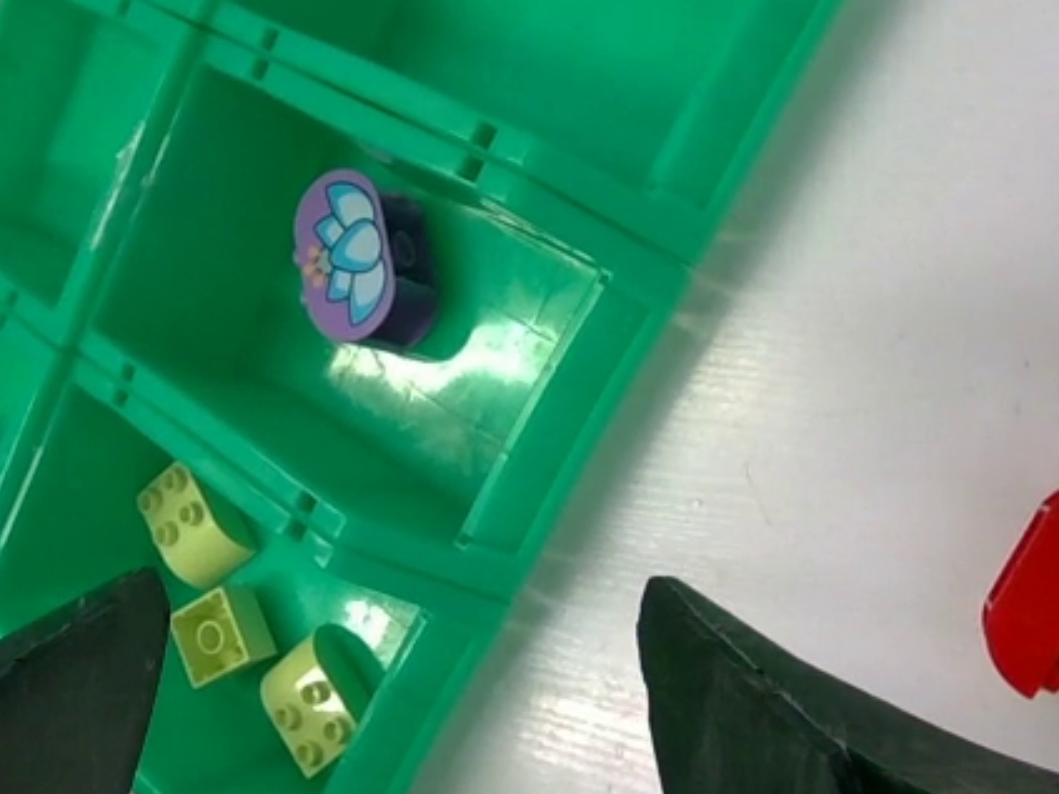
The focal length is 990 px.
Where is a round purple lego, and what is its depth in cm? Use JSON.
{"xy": [359, 241], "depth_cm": 35.1}
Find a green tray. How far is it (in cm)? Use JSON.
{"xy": [98, 324], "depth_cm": 35.1}
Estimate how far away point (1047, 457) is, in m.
0.282
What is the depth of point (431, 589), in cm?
31.8
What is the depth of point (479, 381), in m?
0.366
